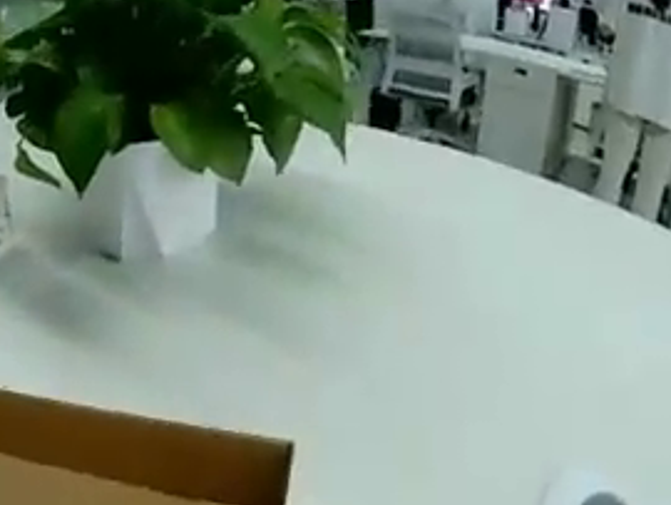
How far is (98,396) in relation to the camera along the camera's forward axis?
1.076 ft

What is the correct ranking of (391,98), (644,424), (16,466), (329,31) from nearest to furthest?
(16,466) < (644,424) < (329,31) < (391,98)

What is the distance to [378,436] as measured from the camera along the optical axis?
0.32m

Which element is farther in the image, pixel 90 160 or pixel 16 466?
pixel 90 160

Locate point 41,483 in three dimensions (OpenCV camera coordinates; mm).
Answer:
(-154, 120, 226)

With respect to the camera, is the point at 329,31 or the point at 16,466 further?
the point at 329,31

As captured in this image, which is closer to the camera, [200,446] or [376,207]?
[200,446]

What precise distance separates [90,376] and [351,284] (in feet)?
0.79

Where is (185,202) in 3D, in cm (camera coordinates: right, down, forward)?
(-14.0, -4.9, 48.3)

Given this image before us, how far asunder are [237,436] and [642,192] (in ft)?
8.80

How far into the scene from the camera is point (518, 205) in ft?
2.27

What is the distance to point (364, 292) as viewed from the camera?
46.9 cm

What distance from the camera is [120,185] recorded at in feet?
1.42

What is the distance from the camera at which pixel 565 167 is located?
3.23m

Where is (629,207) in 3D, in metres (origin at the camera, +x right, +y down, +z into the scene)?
(1.524, -0.292, 2.409)

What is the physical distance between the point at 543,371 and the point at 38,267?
482mm

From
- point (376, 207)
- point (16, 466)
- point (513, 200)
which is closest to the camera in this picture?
point (16, 466)

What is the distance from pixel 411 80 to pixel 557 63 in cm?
89.5

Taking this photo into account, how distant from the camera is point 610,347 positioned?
1.411 ft

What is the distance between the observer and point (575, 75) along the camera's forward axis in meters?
2.70

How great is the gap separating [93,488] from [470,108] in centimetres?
311.3

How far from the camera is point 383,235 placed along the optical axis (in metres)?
0.57

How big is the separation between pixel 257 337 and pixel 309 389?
0.07m
